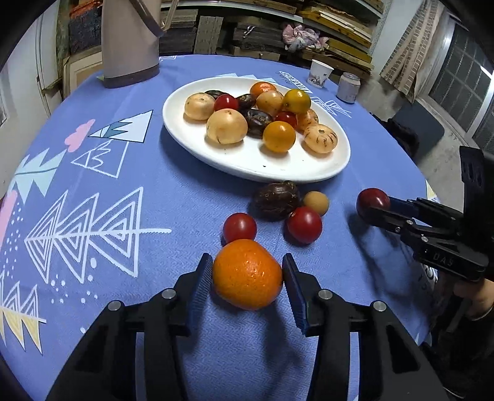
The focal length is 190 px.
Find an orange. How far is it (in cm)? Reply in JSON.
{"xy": [247, 275], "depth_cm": 9.8}
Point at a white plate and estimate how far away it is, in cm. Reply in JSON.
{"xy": [278, 175], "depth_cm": 15.7}
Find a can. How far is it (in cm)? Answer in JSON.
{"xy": [349, 86], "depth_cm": 41.0}
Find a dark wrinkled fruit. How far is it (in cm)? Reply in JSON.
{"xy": [276, 200], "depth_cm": 15.0}
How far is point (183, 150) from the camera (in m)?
0.205
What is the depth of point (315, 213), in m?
0.155
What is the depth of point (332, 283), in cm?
14.9
